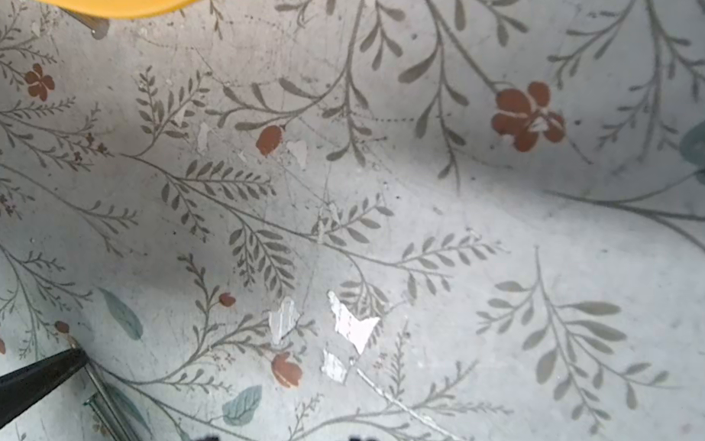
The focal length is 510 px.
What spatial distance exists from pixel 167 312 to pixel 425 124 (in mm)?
125

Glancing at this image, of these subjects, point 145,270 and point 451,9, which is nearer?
point 451,9

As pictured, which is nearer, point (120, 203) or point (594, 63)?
point (594, 63)

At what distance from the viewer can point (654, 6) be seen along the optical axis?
140 mm

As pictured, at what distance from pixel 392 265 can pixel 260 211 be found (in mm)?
50

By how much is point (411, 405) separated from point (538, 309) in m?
0.05

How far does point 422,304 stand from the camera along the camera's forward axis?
0.582ft

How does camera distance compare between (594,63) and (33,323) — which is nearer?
(594,63)

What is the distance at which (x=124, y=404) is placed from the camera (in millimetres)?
225

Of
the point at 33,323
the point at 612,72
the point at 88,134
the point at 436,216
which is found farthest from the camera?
the point at 33,323

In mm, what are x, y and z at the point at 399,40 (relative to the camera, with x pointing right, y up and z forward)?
(13, 52, 157)

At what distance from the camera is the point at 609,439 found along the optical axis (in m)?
0.17

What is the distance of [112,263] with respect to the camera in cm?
20.7

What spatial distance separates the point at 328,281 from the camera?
0.18 meters

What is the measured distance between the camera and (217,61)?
6.82 inches

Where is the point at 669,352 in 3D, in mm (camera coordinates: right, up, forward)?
(89, -34, 162)

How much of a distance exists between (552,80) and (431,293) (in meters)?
0.07

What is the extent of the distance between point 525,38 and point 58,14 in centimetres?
17.0

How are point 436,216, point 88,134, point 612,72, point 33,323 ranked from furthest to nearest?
1. point 33,323
2. point 88,134
3. point 436,216
4. point 612,72

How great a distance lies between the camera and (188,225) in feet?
0.63

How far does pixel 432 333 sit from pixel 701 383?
7.4cm

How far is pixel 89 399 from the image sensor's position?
0.23 metres

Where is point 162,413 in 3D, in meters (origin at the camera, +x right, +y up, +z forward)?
(-0.083, -0.077, 0.220)
